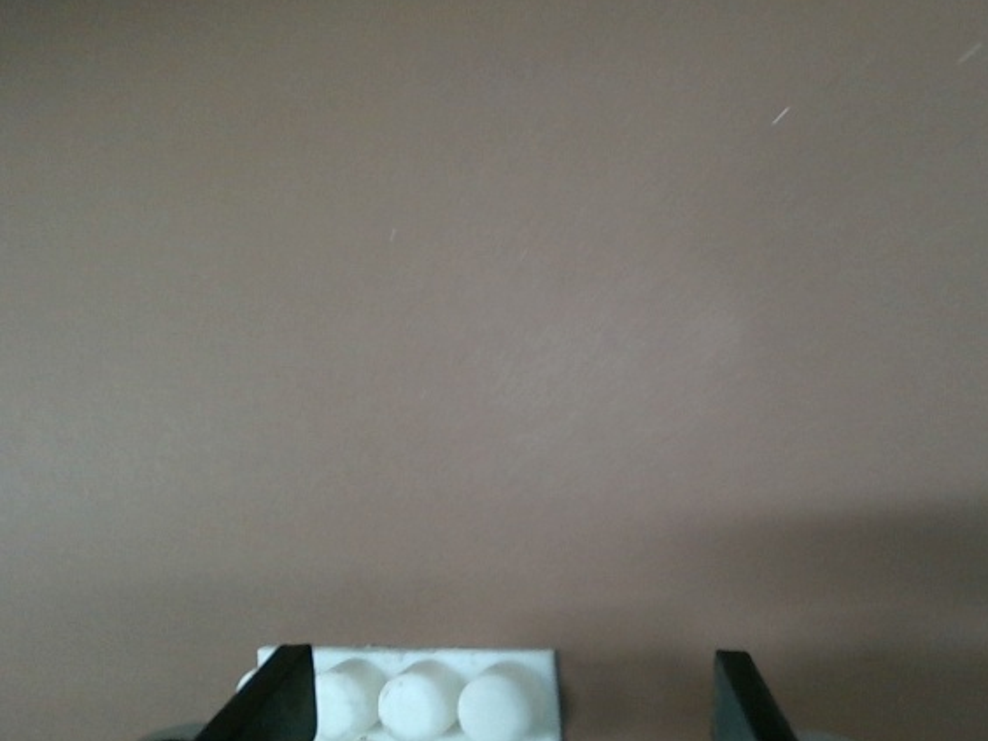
How far is it, along the gripper's heading, from the fingertips to the block at column 438, row 740? A rough figure will do. 8 centimetres
L/R offset to the block at column 438, row 740 from the tips? A rough figure will do. 4 centimetres left
In the tool frame, what's the up-or-down component of the offset to the block at column 438, row 740 from the tool axis? A rough figure will do. 7 centimetres down
